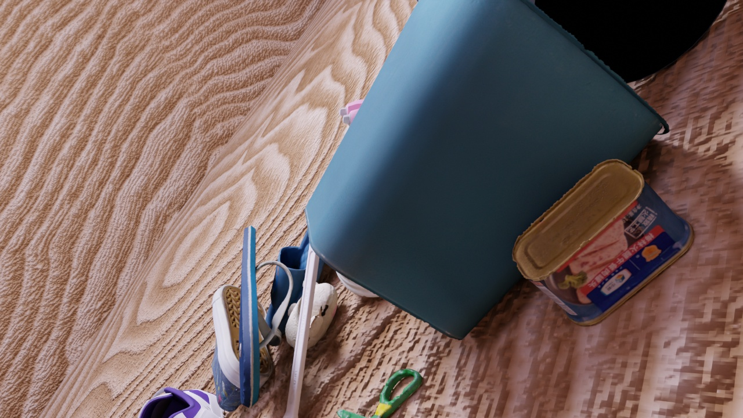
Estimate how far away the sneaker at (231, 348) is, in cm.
75.5
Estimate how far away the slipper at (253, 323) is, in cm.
65.6
